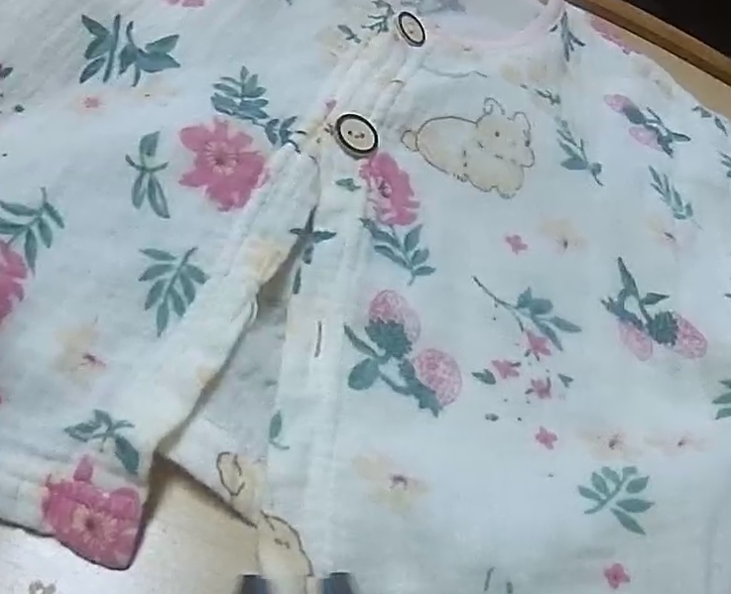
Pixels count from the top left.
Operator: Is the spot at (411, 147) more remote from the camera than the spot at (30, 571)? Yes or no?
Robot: yes
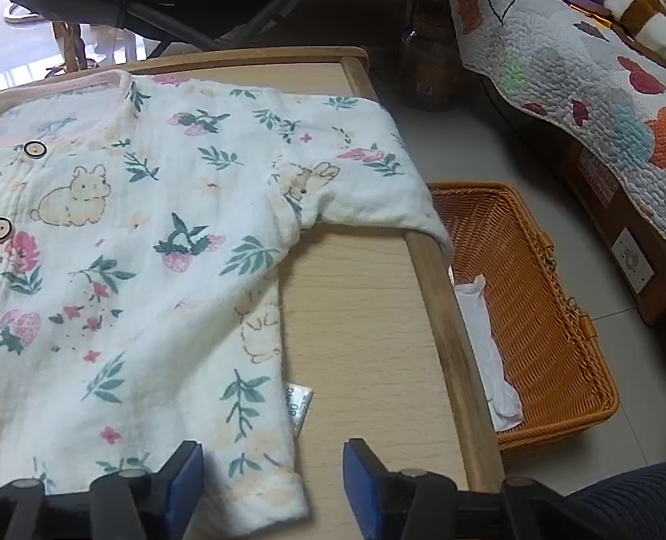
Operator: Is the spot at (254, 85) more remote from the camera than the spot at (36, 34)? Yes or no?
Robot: no
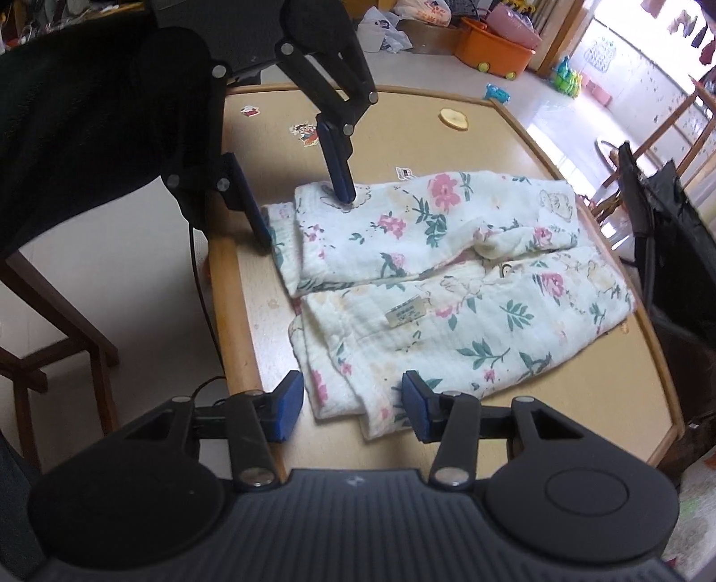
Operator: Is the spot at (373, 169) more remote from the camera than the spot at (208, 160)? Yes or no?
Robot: yes
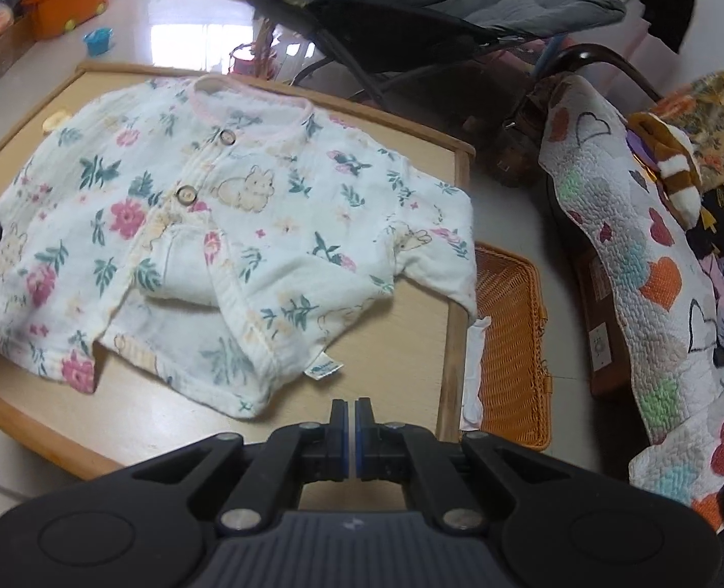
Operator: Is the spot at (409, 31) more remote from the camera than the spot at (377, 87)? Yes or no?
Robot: no
